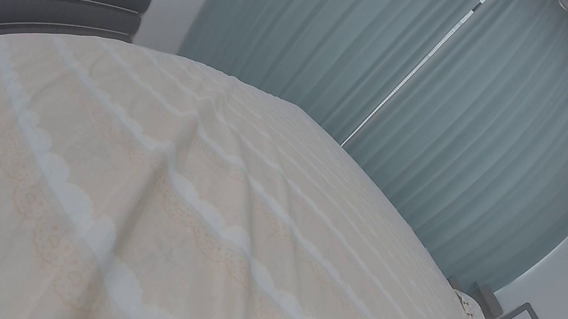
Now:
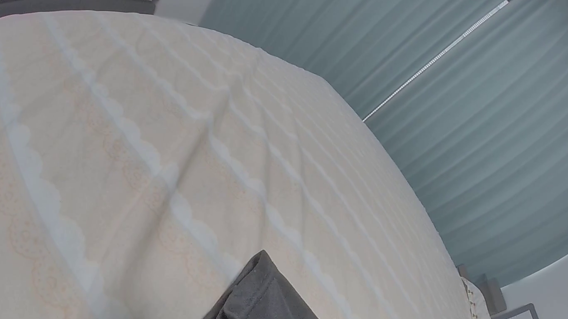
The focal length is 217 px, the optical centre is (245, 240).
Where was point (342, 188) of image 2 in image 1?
[337, 222]
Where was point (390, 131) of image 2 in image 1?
[369, 152]
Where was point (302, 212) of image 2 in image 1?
[297, 263]
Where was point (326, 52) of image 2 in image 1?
[299, 81]
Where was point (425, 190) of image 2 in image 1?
[408, 208]
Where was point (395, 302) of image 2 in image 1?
out of view
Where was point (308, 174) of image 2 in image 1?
[298, 211]
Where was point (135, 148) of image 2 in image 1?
[57, 196]
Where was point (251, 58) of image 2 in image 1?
[225, 84]
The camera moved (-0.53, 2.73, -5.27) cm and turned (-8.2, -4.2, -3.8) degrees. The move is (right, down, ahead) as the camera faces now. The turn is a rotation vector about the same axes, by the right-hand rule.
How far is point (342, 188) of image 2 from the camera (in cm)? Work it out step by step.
Match in image 1: (337, 222)
Lens distortion: too large to triangulate
Depth by eye ≈ 31.9 cm
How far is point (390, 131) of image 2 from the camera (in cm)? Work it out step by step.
Match in image 1: (369, 152)
Lens distortion: too large to triangulate
Depth by eye ≈ 115.6 cm
